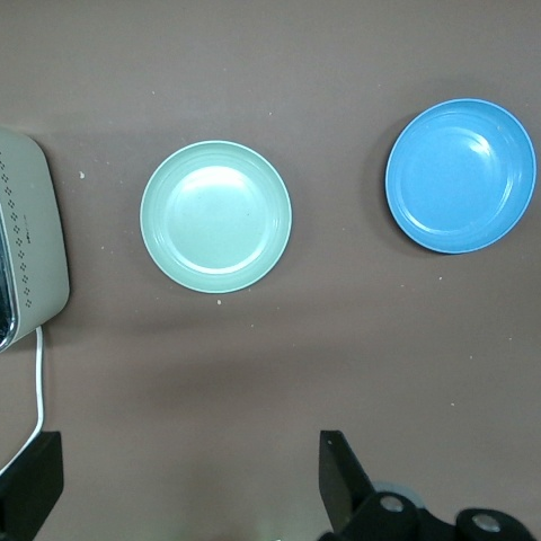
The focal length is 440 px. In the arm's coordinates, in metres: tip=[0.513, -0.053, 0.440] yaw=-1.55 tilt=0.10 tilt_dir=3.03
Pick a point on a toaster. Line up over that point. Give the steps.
Toaster: at (26, 241)
Where the gripper would land: (216, 260)
Error right in the image: about -0.204 m
Error up in the image: about 0.043 m
Image right, in the arm's axes = (cos(yaw), sin(yaw)) = (cos(-1.55), sin(-1.55)) = (0.021, -1.000)
Image up, in the arm's axes = (-sin(yaw), cos(yaw)) = (1.000, 0.021)
Move = error right * image right + error up * image up = -0.204 * (0.021, -1.000) + 0.043 * (1.000, 0.021) = (0.039, 0.205) m
Goal = tip + move = (0.513, -0.053) + (0.039, 0.205) = (0.552, 0.152) m
Distance to move = sqrt(0.039^2 + 0.205^2) = 0.209 m
Lined up before the move (within 0.02 m)? 0.209 >= 0.02, so no
